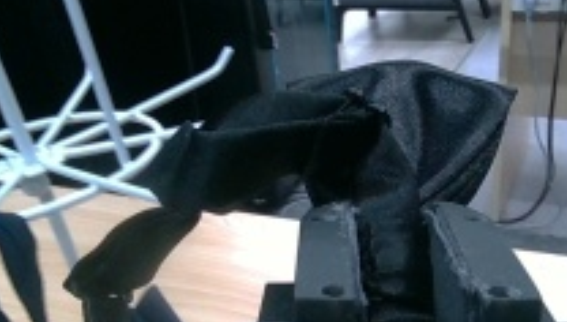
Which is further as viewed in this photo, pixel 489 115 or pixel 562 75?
pixel 562 75

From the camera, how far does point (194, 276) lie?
49.7cm

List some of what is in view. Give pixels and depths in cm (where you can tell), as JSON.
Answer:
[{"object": "hooks", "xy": [25, 154], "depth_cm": 23.4}, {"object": "tie", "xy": [410, 129]}]

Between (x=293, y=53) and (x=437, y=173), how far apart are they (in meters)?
1.677

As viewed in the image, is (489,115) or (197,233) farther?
(197,233)

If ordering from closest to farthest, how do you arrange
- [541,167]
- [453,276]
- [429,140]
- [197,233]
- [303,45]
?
[453,276] → [429,140] → [197,233] → [541,167] → [303,45]

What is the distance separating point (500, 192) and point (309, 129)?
1.590 m

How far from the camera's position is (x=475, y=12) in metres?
3.429

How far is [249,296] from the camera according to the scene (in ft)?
1.511

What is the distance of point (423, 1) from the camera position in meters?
3.000

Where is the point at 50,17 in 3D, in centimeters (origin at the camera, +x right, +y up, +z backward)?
(-51.3, 31.4, -141.7)

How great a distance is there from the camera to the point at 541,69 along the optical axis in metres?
1.349

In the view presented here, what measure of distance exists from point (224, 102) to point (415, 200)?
4.704 ft

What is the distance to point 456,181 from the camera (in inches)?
4.68

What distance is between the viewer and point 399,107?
0.432 feet

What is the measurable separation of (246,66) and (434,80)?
1396 mm

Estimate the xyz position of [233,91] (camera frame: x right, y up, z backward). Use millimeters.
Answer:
(-120, 169, -1525)

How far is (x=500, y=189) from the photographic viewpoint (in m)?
1.582
